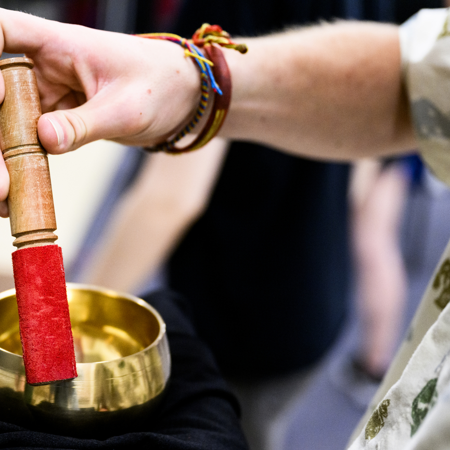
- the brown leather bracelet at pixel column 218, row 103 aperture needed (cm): 1.1
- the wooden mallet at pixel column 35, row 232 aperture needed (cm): 2.2
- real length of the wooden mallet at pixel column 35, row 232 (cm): 16.8
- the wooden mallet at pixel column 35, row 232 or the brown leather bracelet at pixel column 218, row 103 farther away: brown leather bracelet
